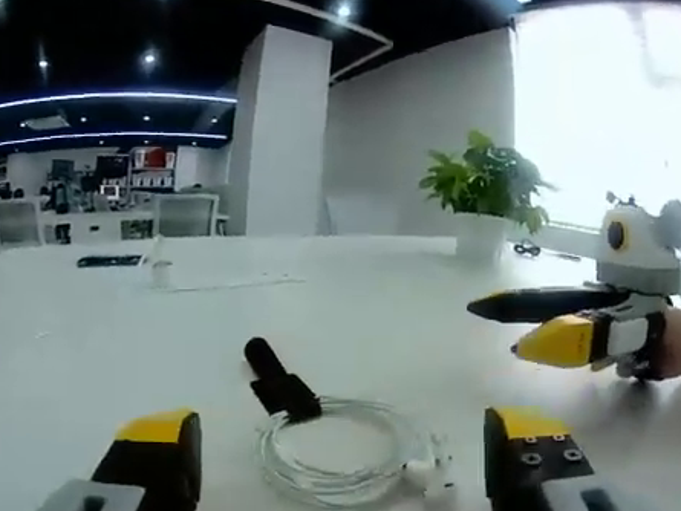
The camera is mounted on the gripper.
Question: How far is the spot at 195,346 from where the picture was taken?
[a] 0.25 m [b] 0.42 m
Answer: [a] 0.25 m

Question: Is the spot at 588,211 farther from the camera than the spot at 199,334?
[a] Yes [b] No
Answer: [a] Yes

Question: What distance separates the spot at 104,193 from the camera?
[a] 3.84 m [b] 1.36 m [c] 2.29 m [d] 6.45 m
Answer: [a] 3.84 m

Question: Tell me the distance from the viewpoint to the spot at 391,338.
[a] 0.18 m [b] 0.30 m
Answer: [b] 0.30 m

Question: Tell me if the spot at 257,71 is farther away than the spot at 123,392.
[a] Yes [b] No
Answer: [a] Yes

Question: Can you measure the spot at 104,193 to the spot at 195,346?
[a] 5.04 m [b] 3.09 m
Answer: [a] 5.04 m

